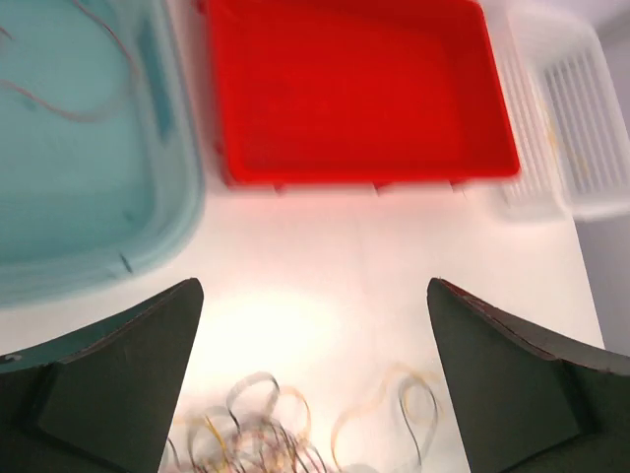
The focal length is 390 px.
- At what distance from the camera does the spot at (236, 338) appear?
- 0.414 m
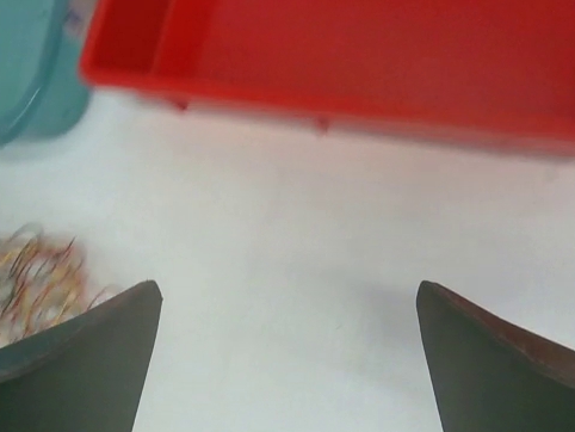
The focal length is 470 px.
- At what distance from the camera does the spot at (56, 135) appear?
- 0.506 m
